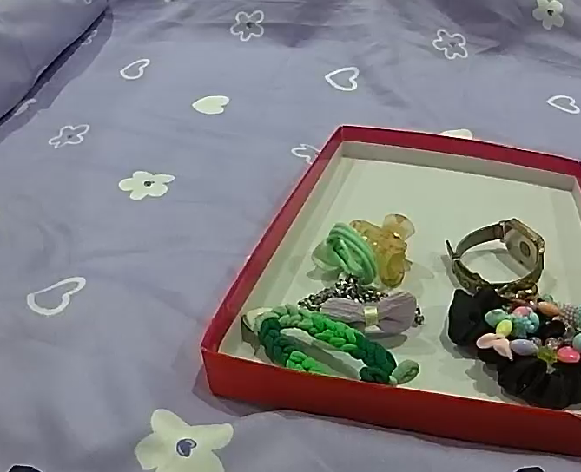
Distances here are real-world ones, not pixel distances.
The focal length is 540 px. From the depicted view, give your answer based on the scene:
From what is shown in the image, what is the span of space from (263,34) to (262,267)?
1.331 feet

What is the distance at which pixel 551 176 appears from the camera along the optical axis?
41.5cm

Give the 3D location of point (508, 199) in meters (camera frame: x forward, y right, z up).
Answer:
(0.398, 0.170, 0.032)

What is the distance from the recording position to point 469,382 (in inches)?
9.48

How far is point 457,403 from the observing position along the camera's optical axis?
0.648ft

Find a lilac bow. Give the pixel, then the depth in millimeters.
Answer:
(372,310), 261 millimeters

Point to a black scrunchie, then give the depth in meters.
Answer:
(550, 376), 0.218 meters

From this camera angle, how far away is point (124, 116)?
0.522 meters

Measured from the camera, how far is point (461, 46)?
0.576m

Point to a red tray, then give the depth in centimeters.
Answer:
(267,244), 31.0 centimeters

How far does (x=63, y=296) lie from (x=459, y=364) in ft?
0.728

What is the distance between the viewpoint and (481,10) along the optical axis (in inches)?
22.38

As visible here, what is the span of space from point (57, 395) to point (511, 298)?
23.7 cm

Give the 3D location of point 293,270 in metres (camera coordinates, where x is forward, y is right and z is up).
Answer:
(0.321, 0.002, -0.020)

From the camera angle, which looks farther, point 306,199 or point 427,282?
point 306,199

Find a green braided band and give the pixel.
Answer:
[309, 343]

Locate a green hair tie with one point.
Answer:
(351, 252)

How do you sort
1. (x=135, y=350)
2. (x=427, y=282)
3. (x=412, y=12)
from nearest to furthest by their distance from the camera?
(x=135, y=350)
(x=427, y=282)
(x=412, y=12)

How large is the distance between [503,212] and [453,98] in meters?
0.195

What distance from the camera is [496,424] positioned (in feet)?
0.639

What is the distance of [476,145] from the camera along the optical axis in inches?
16.87

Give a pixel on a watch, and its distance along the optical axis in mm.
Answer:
(500,256), 332 mm
